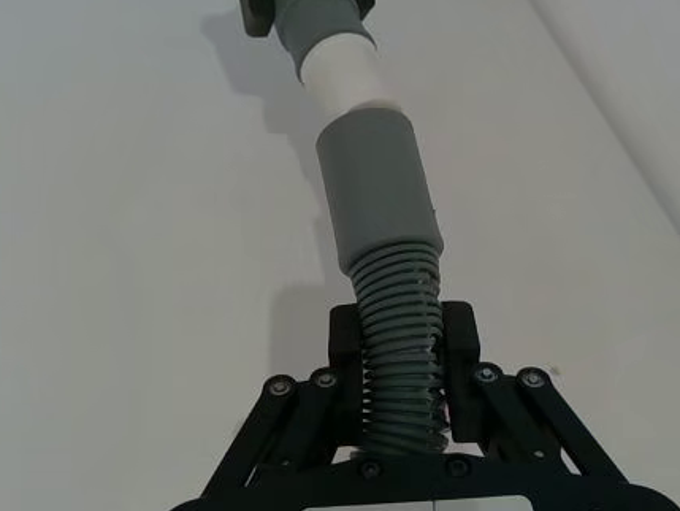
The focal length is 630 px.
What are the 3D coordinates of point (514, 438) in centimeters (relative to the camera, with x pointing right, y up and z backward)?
(3.9, -4.1, -13.7)

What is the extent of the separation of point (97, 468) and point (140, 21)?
0.898ft

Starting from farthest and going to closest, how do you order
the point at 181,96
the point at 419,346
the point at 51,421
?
the point at 181,96, the point at 51,421, the point at 419,346

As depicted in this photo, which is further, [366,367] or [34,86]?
[34,86]

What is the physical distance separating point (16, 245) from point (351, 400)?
0.23 meters

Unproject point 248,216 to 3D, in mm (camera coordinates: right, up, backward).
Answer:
(-48, 20, -333)

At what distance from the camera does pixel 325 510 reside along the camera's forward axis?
111 mm

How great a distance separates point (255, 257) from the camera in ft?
1.05

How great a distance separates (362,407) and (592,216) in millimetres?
254

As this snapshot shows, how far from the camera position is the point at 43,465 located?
259mm

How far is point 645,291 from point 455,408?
0.23 metres

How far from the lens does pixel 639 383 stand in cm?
30.5

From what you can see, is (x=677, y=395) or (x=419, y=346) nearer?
(x=419, y=346)

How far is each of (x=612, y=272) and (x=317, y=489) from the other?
275 millimetres

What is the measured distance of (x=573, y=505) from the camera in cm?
10.7

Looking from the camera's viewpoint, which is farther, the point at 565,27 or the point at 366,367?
the point at 565,27

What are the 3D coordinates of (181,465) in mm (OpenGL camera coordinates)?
(-66, -88, -263)

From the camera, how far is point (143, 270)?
0.31 meters

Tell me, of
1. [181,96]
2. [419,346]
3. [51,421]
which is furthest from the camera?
[181,96]

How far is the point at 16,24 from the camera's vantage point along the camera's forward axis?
1.266 ft

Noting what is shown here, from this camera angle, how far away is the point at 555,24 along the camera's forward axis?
0.46 metres

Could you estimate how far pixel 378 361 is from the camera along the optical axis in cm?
16.2

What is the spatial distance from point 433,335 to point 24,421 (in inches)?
7.70
